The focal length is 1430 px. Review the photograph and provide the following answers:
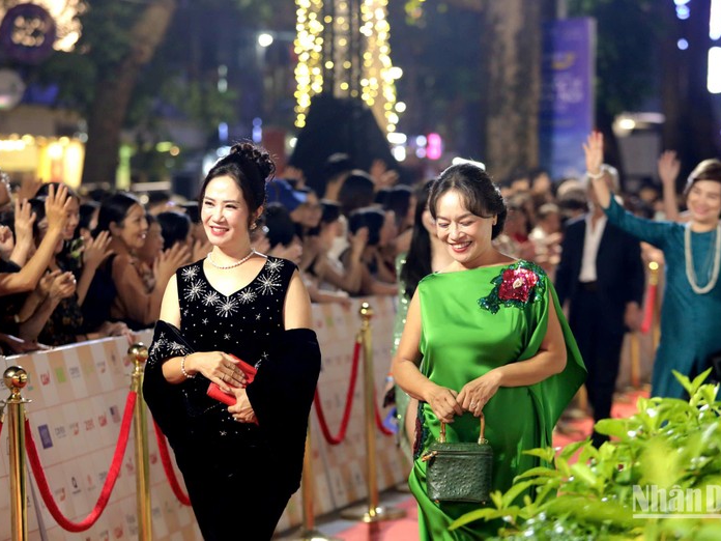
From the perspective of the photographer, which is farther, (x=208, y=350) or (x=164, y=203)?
(x=164, y=203)

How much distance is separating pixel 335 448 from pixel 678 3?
22736 mm

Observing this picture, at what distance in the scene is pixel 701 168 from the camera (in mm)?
8402

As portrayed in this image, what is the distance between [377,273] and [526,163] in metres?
13.0

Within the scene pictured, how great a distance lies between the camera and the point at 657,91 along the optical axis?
3557 centimetres

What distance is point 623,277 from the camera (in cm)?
1057

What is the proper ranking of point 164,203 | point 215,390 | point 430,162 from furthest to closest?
1. point 430,162
2. point 164,203
3. point 215,390

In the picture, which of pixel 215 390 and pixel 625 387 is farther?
pixel 625 387

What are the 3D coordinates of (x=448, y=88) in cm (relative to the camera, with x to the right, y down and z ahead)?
(221, -460, 3614)

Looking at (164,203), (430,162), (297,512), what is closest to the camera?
(297,512)

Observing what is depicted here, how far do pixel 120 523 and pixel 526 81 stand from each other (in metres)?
17.6

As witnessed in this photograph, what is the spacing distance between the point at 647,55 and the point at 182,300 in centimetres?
2740

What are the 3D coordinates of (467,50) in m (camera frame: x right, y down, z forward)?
(2.72, -5.59, 36.30)

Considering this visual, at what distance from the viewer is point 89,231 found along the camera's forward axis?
8.85 metres

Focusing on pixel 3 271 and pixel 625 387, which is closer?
pixel 3 271

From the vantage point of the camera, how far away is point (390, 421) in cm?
1004

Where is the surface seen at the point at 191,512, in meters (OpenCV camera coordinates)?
(-0.92, 1.31, 7.73)

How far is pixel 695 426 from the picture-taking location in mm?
3429

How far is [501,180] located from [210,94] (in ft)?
35.9

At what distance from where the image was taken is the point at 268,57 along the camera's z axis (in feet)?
166

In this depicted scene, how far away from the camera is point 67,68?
2514 cm

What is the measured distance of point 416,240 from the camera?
7330 millimetres

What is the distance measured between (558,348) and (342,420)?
13.2ft
